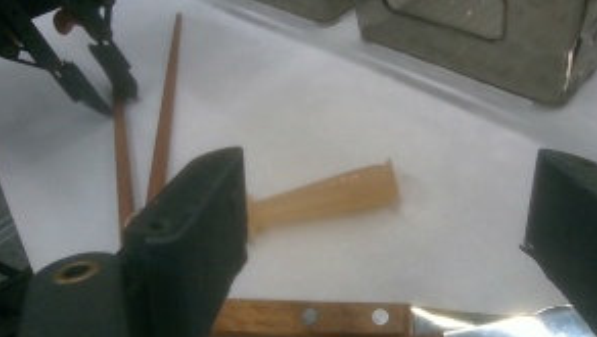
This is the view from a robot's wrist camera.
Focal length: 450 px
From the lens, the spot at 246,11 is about 39 centimetres away.
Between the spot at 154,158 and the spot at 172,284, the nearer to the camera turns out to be the spot at 172,284.
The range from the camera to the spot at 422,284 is 18 centimetres.
